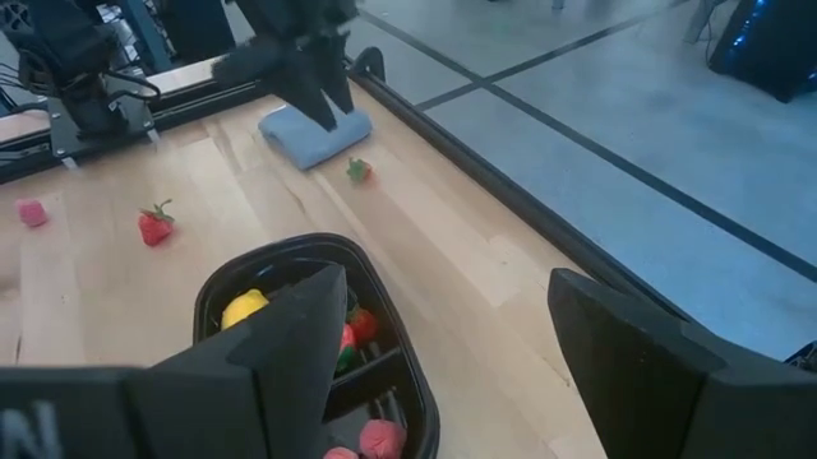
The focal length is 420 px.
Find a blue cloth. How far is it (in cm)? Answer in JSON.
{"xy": [294, 133], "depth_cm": 57.2}
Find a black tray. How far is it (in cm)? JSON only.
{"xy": [381, 390], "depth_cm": 32.7}
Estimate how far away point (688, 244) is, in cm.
149.4
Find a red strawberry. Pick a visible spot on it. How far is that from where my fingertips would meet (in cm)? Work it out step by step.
Where the fingertips would meet: at (448, 299), depth ~ 10.9 cm
Red strawberry: at (361, 319), depth ~ 36.7 cm
Forward = object depth - fingertip depth = 36.7 - 10.9 = 25.8 cm
Right of the fingertips ~ -5.2 cm
Down from the fingertips ~ 6.2 cm
Total distance = sqrt(forward**2 + right**2 + down**2) = sqrt(25.8**2 + (-5.2)**2 + 6.2**2) = 27.0 cm
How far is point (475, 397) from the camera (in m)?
0.33
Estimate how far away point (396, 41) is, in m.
3.01
